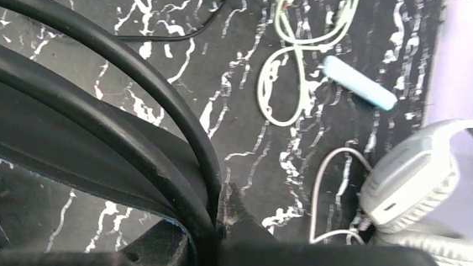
**Question:** If a hook dragged the white-grey headphones horizontally until it reached the nearer side edge of the picture, would it move right or left?
**Answer:** Right

**Question:** Which side of the white-grey headphones is the light blue tube not on, left or right?
**Answer:** Right

**Question:** If something struck the light blue tube on its right as seen in the photo, would the light blue tube move toward the middle or the edge of the frame?
**Answer:** The middle

